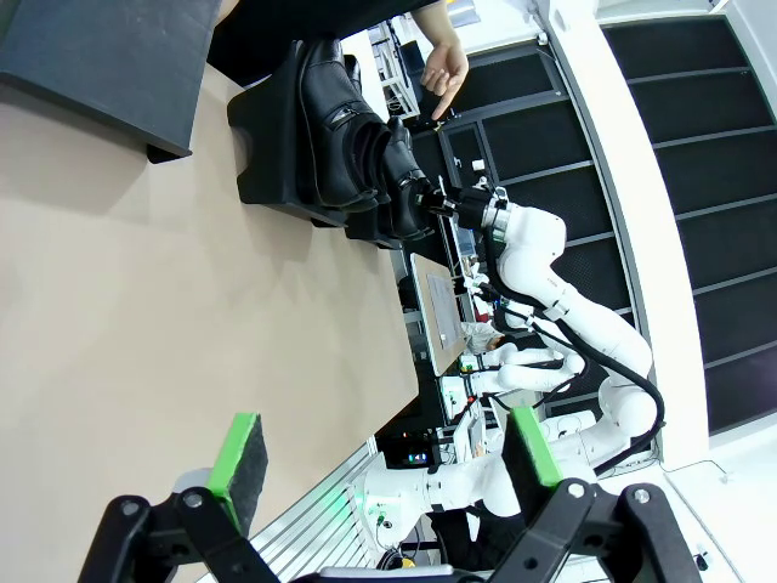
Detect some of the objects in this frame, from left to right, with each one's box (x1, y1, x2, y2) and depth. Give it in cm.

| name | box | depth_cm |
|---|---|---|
| dark gray box | [0, 0, 221, 162] | 28.1 |
| black shoe stand | [227, 44, 347, 227] | 53.7 |
| black leather shoe | [299, 40, 390, 211] | 54.0 |
| black leather shoe | [382, 117, 429, 239] | 91.1 |

